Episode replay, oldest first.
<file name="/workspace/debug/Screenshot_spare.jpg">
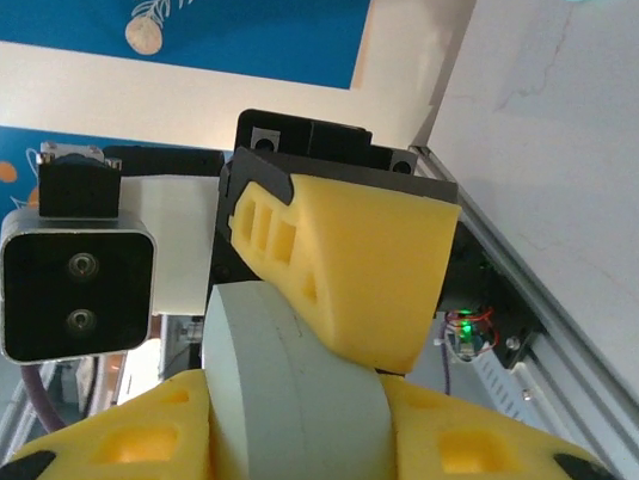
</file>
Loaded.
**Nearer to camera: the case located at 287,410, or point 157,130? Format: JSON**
{"value": "case located at 287,410"}

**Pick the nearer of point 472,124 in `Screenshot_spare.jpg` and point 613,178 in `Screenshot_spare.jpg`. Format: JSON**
{"value": "point 613,178 in `Screenshot_spare.jpg`"}

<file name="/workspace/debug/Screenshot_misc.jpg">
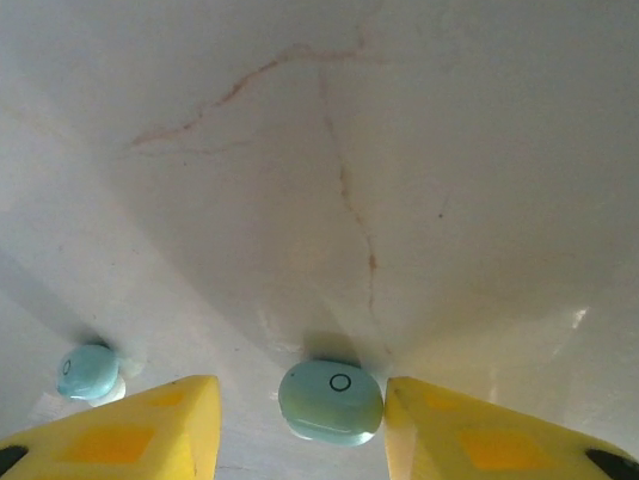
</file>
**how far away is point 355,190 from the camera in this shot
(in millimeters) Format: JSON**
{"value_mm": 68}

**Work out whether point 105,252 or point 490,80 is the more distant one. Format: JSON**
{"value": "point 105,252"}

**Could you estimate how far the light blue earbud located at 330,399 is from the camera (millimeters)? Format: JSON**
{"value_mm": 93}

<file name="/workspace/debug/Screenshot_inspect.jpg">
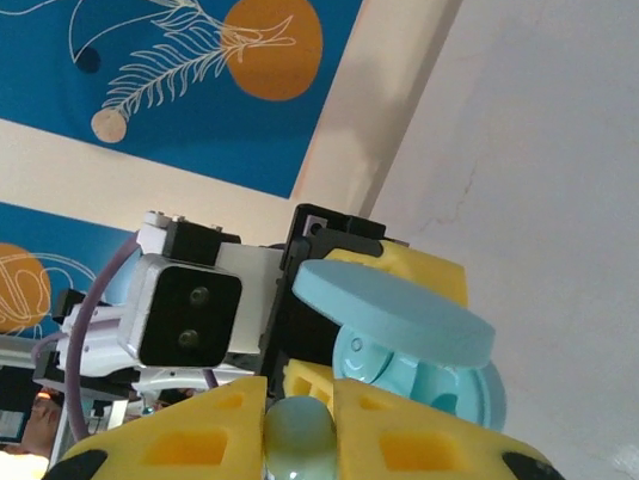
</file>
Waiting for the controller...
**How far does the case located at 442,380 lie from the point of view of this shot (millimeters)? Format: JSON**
{"value_mm": 131}

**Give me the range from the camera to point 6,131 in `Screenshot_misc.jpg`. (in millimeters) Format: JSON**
{"value_mm": 85}

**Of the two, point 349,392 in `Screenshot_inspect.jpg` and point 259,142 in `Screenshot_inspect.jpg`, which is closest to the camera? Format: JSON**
{"value": "point 349,392 in `Screenshot_inspect.jpg`"}

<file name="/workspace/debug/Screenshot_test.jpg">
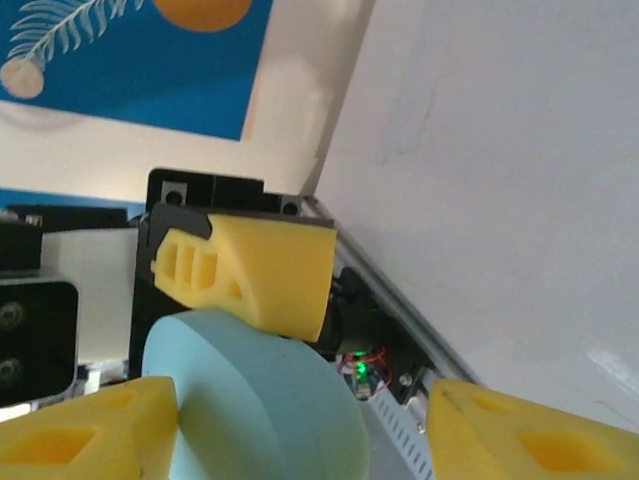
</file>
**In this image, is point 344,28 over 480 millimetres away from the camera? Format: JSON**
{"value": true}

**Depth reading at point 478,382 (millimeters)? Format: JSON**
{"value_mm": 453}

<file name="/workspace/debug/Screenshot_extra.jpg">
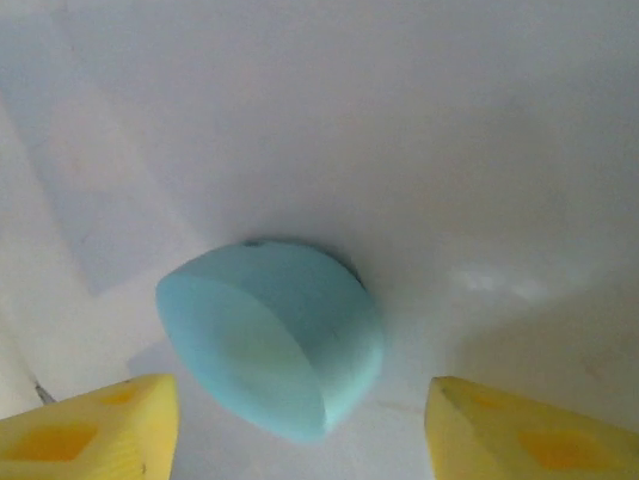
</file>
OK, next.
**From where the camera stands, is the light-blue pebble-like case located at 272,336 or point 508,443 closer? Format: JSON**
{"value": "point 508,443"}

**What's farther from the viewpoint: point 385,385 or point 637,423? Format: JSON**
{"value": "point 385,385"}

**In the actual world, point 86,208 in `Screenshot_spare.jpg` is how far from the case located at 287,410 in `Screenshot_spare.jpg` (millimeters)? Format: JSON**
{"value_mm": 100}

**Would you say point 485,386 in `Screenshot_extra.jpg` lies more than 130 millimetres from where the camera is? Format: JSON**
{"value": false}

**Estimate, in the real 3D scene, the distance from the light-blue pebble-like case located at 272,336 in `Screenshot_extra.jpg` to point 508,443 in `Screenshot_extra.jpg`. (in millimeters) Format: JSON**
{"value_mm": 43}

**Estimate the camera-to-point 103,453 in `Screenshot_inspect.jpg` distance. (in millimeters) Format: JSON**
{"value_mm": 61}

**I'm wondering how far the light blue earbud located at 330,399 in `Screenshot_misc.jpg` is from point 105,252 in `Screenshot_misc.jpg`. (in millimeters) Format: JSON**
{"value_mm": 58}

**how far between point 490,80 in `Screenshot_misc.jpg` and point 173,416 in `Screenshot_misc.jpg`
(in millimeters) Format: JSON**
{"value_mm": 64}

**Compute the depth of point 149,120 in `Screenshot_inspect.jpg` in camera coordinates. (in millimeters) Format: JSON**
{"value_mm": 690}

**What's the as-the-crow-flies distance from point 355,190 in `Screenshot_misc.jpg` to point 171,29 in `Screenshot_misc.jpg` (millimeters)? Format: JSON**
{"value_mm": 33}

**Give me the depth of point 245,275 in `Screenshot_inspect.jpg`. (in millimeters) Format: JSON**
{"value_mm": 218}

